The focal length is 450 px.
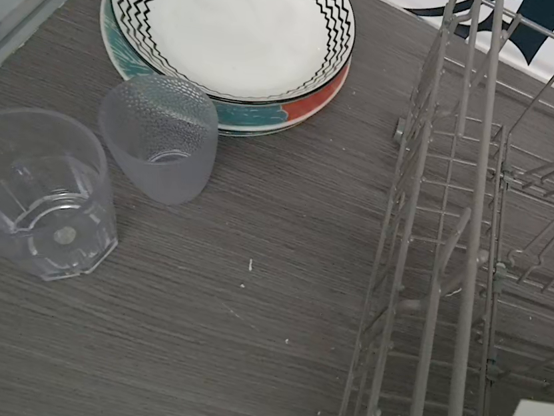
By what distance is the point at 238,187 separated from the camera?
1.428 feet

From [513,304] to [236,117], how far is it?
30.7 cm

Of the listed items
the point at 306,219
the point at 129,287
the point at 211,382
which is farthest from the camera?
the point at 306,219

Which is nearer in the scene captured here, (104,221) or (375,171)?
(104,221)

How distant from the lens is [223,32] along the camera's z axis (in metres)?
0.48

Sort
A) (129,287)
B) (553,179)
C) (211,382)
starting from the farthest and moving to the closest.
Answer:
(553,179), (129,287), (211,382)

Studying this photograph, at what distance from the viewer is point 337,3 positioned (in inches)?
18.52

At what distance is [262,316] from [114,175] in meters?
0.17

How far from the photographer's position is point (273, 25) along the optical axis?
49.1 cm

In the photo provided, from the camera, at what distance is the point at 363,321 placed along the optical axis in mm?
379

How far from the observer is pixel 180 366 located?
0.36m

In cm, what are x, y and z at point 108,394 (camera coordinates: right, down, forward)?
(-10.6, 11.9, 35.5)

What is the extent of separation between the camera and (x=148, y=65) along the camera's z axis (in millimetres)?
417

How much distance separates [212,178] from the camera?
436 mm

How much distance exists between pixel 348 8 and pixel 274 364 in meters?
0.33

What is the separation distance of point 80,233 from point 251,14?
0.835ft

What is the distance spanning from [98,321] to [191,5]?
286 mm

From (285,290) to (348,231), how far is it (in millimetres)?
78

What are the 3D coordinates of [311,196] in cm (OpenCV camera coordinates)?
(3.5, -1.1, 43.6)

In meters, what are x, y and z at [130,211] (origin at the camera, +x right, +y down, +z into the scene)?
(-0.109, 0.003, 0.419)

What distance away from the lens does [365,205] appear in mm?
436

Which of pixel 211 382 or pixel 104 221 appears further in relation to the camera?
pixel 104 221

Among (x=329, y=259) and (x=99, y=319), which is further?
(x=329, y=259)
